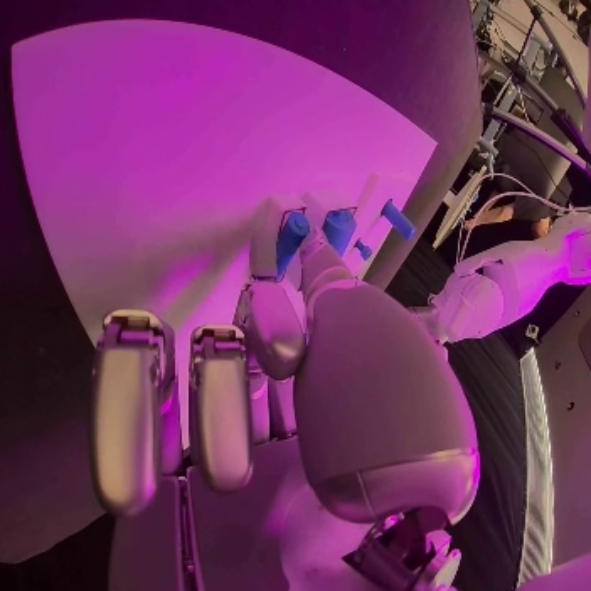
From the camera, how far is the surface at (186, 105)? 6.9 cm
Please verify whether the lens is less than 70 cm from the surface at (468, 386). no
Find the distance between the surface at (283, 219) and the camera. 13.1 cm
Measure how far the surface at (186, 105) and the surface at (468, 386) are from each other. 181.0 cm
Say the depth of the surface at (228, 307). 16.8 cm
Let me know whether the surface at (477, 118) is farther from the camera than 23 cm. yes
